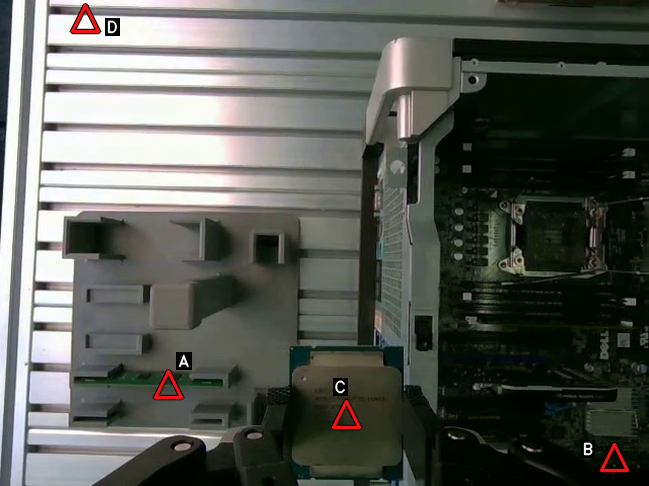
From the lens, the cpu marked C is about 15.3 cm away.
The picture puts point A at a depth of 35.7 cm.
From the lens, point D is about 40.4 cm away.
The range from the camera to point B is 36.8 cm.
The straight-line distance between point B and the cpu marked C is 36.2 cm.
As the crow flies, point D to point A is 37.3 cm.
